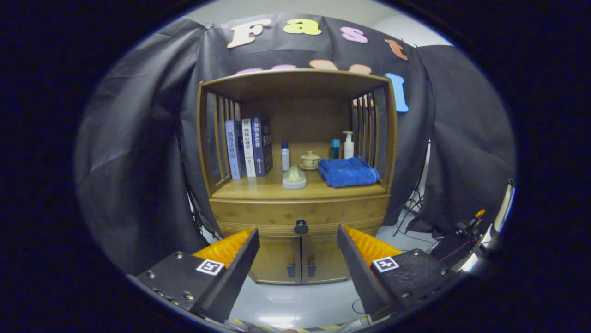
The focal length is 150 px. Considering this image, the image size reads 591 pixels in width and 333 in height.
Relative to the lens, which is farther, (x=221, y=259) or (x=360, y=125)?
(x=360, y=125)

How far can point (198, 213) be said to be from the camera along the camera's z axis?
75.3 centimetres

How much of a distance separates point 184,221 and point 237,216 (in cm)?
46.2

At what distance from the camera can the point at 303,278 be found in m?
0.539

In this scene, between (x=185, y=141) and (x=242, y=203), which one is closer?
(x=242, y=203)

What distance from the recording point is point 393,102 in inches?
12.59

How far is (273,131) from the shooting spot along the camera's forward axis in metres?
0.681

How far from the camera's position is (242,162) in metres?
0.566

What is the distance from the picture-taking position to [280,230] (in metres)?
0.412

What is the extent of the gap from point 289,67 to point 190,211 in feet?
3.215

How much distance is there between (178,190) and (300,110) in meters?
0.741

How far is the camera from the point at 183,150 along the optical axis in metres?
0.598

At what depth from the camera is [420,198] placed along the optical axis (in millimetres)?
1054

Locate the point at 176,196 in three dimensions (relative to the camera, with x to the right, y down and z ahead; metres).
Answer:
(-0.597, 0.132, 0.548)

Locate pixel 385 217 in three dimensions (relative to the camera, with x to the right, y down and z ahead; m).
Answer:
(0.738, 0.434, 1.090)

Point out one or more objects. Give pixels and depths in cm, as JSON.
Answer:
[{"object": "pump bottle", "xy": [348, 145], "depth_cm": 62.8}, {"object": "pale lidded cup", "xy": [309, 160], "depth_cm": 60.7}, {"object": "drawer", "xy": [258, 215], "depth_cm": 39.3}, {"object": "small bottle", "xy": [285, 156], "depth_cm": 61.8}, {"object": "wooden cabinet", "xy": [298, 259], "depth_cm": 47.5}, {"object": "worktop", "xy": [258, 189], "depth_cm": 44.6}]

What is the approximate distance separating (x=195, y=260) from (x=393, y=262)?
0.393ft

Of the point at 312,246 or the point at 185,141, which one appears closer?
the point at 312,246
